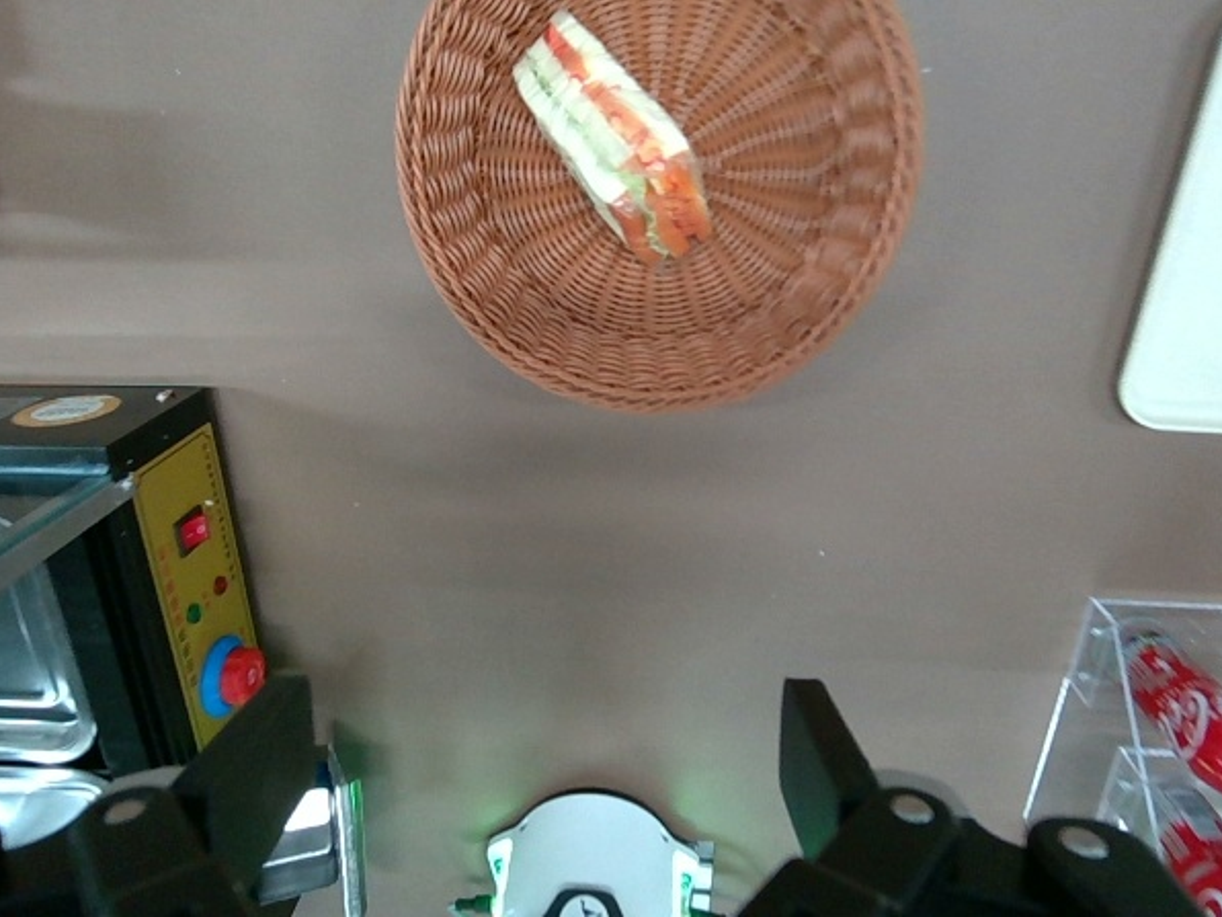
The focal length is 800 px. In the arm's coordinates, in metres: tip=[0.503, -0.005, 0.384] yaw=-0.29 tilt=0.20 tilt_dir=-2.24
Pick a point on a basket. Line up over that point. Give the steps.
Basket: at (763, 35)
Going straight down, the gripper lands at: (633, 312)
Offset right in the picture: about 0.075 m
Offset up in the picture: about 0.162 m
Picture right, in the arm's axes = (cos(yaw), sin(yaw)) = (cos(-0.29), sin(-0.29)) = (0.958, -0.286)
Picture up, in the arm's axes = (-sin(yaw), cos(yaw)) = (0.286, 0.958)
Move = offset right * picture right + offset up * picture up = 0.075 * (0.958, -0.286) + 0.162 * (0.286, 0.958) = (0.118, 0.134) m
New position = tip + move = (0.503, -0.005) + (0.118, 0.134) = (0.621, 0.129) m
Distance to move = sqrt(0.118^2 + 0.134^2) = 0.179 m
Lined up to begin with (within 0.02 m)? 0.179 >= 0.02, so no
